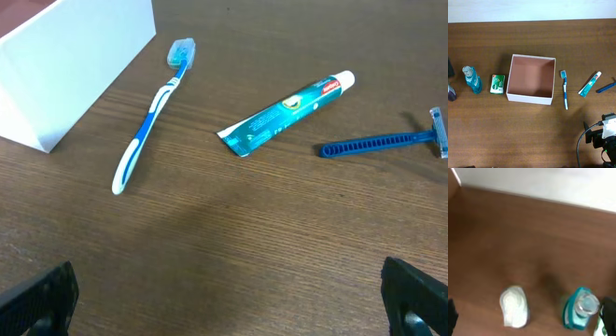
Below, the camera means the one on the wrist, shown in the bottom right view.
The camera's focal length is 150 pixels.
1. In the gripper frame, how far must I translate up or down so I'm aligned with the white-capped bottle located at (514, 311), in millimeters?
down by 135 mm
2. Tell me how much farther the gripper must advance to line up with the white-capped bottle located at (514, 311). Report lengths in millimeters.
120 mm
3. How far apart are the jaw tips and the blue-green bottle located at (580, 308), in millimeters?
164 mm
